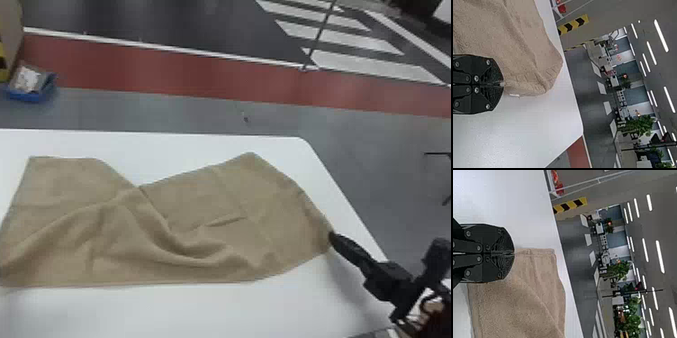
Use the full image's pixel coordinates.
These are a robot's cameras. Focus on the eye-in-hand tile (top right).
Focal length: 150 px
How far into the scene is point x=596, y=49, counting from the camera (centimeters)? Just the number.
737.7
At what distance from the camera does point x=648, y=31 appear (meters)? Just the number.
7.098
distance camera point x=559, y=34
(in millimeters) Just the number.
2379
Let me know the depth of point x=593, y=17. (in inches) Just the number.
86.5
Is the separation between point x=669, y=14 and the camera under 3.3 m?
No
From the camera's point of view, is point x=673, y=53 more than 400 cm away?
Yes
